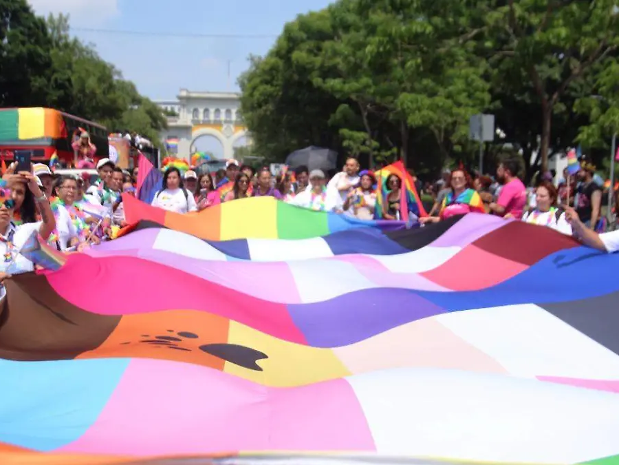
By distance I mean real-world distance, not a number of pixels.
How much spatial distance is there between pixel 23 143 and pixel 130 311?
59.3 ft

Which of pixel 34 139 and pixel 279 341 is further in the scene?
pixel 34 139

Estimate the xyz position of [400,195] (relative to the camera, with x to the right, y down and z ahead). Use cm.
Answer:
(115, -46, 980)

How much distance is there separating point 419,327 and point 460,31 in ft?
37.3

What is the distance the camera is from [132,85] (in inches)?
2500

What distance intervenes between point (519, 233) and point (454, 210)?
7.18ft

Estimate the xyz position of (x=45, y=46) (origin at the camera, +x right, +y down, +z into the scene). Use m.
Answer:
(-14.42, -10.15, 42.49)

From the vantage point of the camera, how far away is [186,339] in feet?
12.8

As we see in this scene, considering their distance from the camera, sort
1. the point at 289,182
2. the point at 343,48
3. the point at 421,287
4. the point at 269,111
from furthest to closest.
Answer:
the point at 269,111 > the point at 343,48 > the point at 289,182 > the point at 421,287

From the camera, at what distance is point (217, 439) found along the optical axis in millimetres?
2648

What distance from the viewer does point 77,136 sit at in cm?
2161

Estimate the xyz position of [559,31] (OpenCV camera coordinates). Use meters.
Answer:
(4.18, -3.35, 13.00)

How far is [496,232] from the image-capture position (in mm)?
6684

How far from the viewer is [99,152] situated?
30369 millimetres

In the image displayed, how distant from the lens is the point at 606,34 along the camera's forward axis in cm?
1362

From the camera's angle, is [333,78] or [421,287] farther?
[333,78]

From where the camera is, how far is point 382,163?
99.0 ft

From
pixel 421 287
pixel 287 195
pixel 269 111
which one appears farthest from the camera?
pixel 269 111

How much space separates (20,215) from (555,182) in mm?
21881

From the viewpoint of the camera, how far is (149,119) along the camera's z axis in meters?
66.4

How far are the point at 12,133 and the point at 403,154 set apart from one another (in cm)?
1569

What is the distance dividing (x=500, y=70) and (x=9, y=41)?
32167 mm

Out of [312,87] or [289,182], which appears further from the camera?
[312,87]
